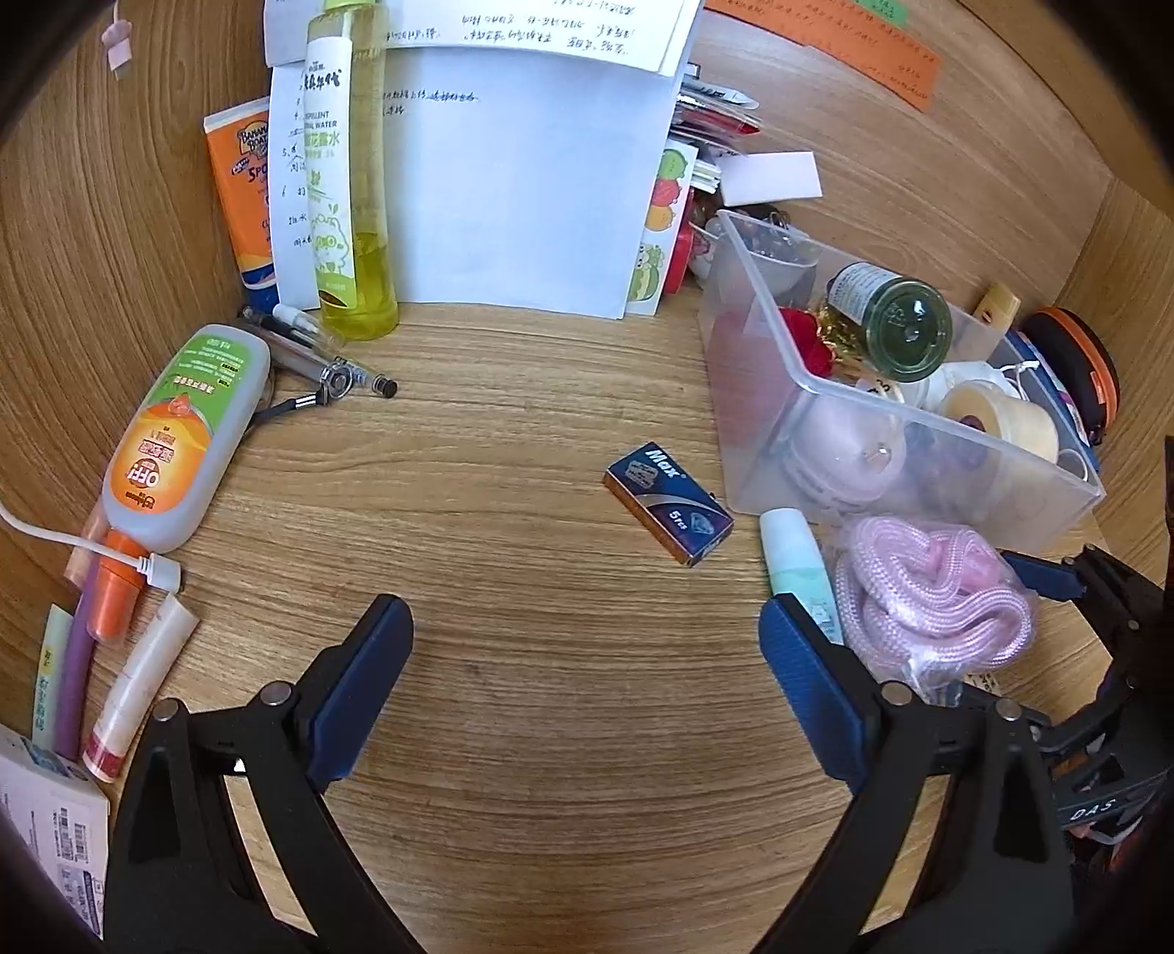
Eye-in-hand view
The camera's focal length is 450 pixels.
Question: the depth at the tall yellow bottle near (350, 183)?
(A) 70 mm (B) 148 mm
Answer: B

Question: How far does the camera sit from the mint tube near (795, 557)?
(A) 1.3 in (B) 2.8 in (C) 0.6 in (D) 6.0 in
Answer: D

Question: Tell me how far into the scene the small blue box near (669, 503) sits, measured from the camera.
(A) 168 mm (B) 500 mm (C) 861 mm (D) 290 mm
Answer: A

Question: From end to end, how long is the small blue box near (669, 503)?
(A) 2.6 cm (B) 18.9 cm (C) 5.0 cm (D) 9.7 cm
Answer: C

